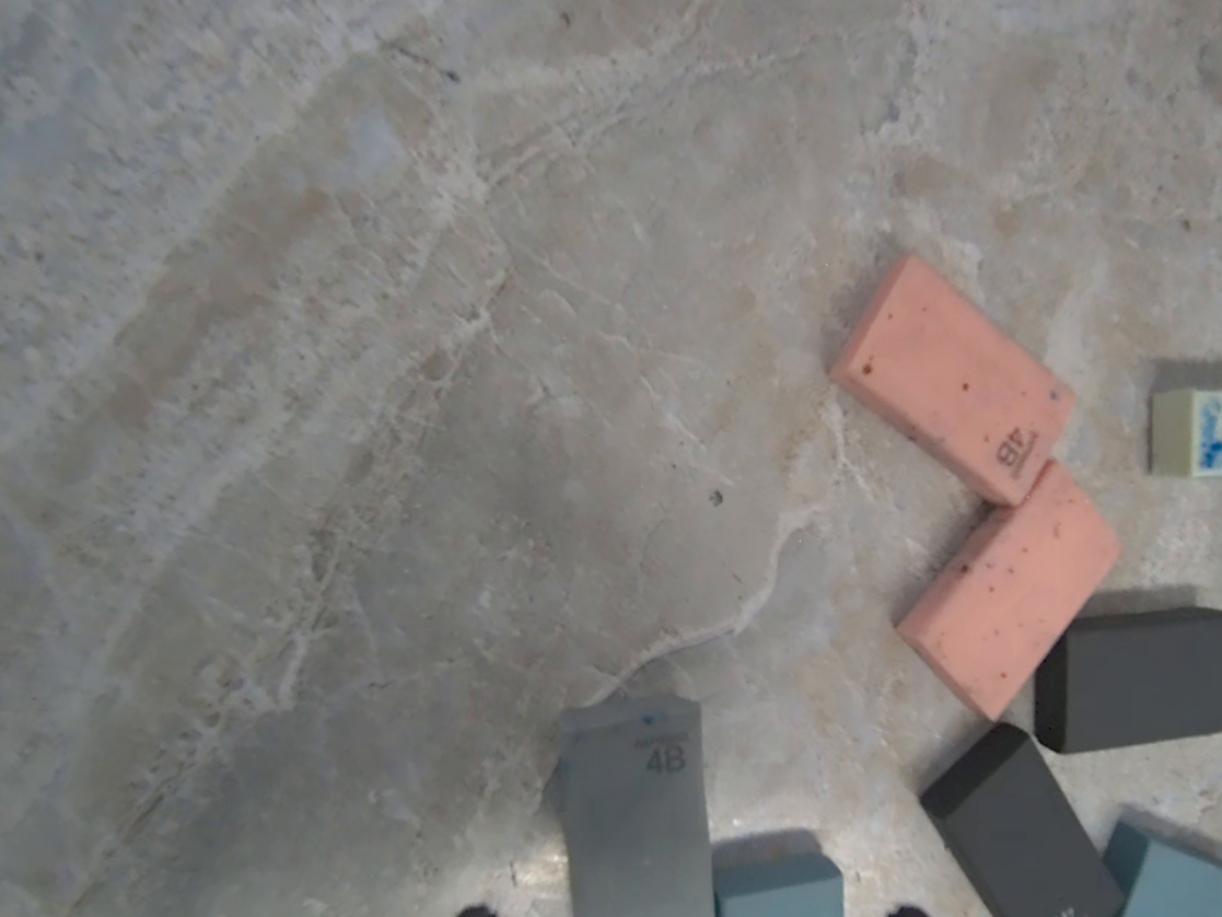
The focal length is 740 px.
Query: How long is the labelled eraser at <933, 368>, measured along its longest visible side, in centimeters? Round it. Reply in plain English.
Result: That's around 5 cm.
